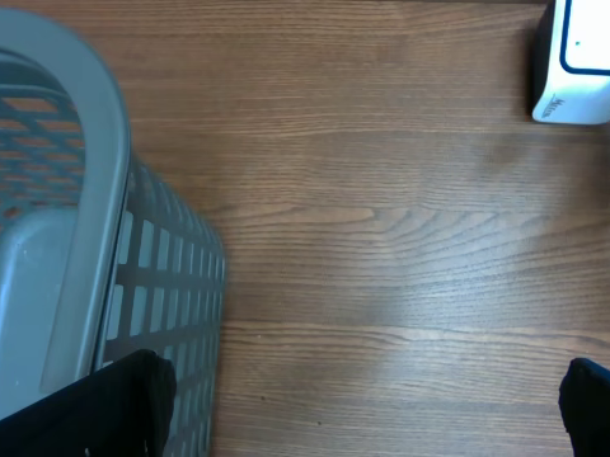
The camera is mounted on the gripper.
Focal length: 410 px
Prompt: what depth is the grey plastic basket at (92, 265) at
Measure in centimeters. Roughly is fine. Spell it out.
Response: Fifteen centimetres.

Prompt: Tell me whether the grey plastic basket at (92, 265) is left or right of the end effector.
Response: Left.

